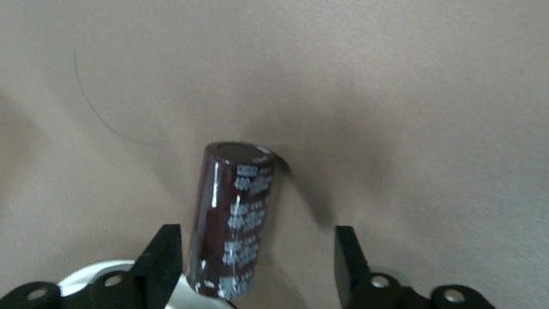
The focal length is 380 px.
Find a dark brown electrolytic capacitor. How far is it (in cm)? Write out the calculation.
Location: (236, 173)
Endpoints: (216, 296), (242, 143)
Size in the image = √((242 − 216)² + (296 − 143)²) = 155 px
Actual size ≈ 6.4 cm
Depth = focal length × actual size ÷ size in the image = 380 × 6.4 ÷ 155 = 15.7 cm
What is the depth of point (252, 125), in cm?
17.2
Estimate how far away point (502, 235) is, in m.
0.152
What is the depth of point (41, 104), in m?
0.200
